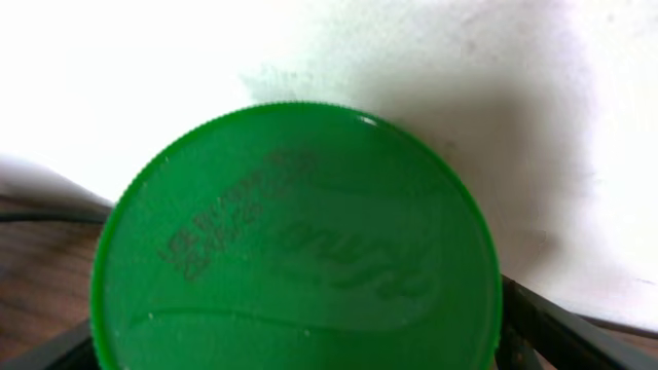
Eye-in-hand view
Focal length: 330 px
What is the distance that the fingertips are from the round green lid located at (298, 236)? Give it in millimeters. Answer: 34
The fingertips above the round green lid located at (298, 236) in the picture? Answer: no
